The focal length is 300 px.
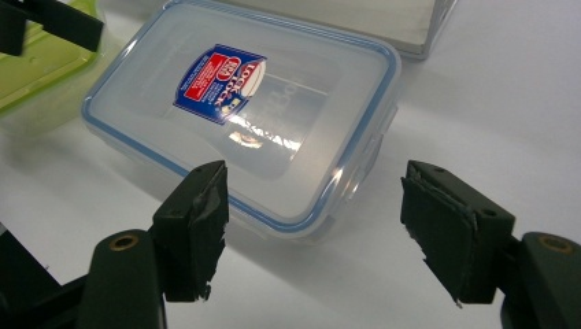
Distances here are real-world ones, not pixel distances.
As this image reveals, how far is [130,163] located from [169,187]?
50 mm

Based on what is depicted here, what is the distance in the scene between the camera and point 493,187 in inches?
7.44

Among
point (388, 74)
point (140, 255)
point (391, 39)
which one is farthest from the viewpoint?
point (391, 39)

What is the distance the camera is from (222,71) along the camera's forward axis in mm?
185

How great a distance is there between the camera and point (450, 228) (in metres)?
0.077

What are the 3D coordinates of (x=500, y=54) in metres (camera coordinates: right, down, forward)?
(0.160, -0.083, 0.224)

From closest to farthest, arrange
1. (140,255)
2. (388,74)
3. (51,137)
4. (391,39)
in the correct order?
(140,255)
(388,74)
(391,39)
(51,137)

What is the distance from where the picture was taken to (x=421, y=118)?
21.8 centimetres

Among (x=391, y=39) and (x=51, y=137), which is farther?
(x=51, y=137)

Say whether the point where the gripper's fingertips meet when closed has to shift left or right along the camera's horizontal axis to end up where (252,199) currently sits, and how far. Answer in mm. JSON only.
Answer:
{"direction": "left", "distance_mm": 27}

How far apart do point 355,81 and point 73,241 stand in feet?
0.839

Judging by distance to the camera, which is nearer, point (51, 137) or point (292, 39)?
point (292, 39)

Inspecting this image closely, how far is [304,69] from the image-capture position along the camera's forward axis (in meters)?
0.174

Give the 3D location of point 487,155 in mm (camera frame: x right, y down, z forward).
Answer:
(132, -6, 197)

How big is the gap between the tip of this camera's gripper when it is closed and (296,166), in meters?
0.040

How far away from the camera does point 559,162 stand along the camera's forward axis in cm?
18.6

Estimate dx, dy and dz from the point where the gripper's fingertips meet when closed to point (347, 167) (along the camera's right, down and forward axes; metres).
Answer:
(0.019, -0.005, 0.035)

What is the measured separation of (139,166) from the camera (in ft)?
0.859

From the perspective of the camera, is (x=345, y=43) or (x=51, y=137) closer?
(x=345, y=43)

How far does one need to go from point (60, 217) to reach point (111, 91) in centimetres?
13.3

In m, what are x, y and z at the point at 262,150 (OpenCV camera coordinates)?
(-0.015, -0.007, 0.158)

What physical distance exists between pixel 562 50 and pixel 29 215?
0.453 metres

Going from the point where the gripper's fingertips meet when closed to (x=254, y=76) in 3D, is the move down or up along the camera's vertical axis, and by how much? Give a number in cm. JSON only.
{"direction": "up", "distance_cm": 5.9}

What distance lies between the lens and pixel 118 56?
220 millimetres

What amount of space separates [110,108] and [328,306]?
0.193 m

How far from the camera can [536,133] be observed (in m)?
0.196

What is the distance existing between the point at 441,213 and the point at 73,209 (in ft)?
0.961
